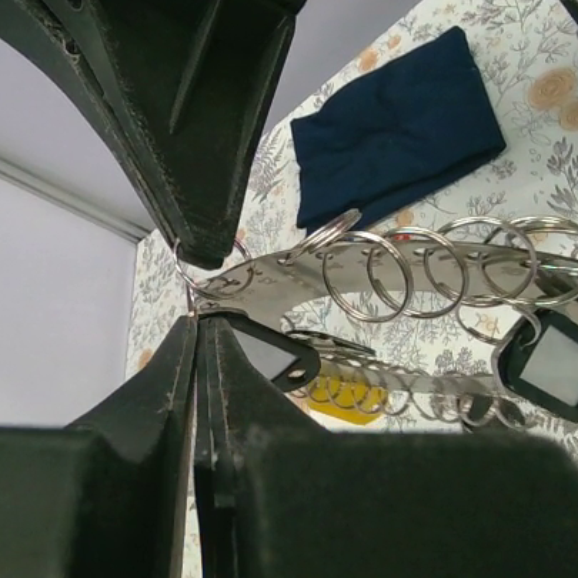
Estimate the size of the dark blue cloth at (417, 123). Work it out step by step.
Real size ≈ 21.1 cm
Edge pixels: (301, 185), (484, 88)
Size in pixels = √((484 − 301)² + (185 − 88)²) = 207 px
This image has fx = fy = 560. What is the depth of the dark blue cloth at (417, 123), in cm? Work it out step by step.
Depth = focal length × real size / size in pixels = 560 × 21.1 / 207 = 57.1 cm
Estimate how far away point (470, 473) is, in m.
0.03
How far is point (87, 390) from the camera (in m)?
0.84
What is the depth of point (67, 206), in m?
0.98
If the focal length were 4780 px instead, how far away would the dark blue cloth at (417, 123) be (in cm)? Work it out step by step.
Depth = focal length × real size / size in pixels = 4780 × 21.1 / 207 = 487.2 cm
